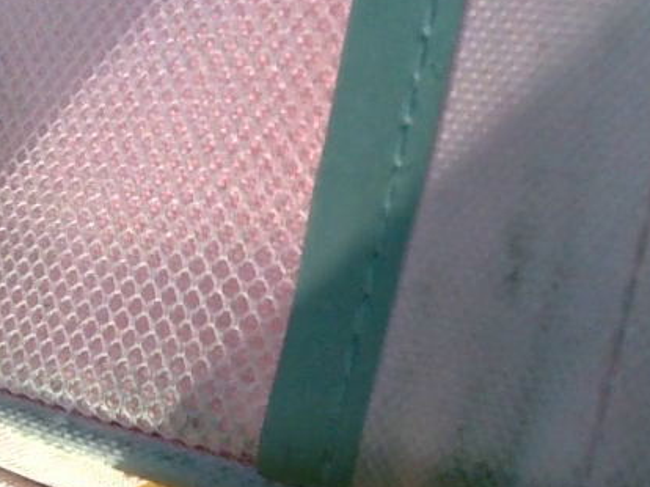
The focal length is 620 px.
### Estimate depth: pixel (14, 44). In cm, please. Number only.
8.5

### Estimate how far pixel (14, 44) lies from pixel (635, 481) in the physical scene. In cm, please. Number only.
9.6

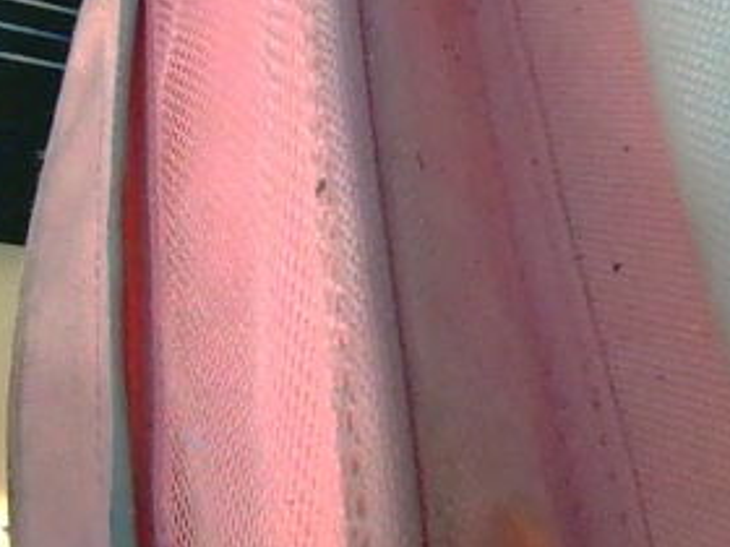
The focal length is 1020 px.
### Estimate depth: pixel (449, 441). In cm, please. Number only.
9.0

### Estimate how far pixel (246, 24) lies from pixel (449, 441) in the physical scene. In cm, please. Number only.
5.2

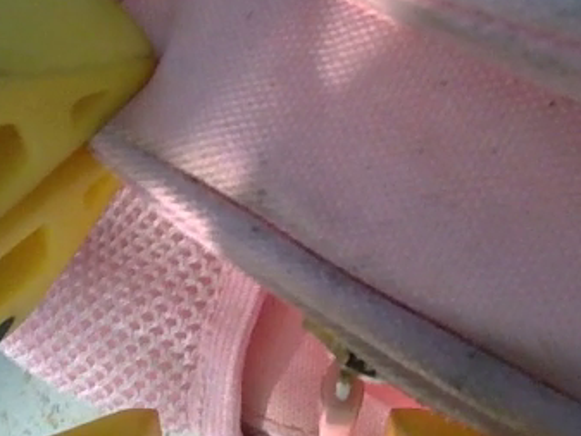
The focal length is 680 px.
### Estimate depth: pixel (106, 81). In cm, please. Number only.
7.4

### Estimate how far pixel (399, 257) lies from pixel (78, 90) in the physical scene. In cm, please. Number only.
3.8

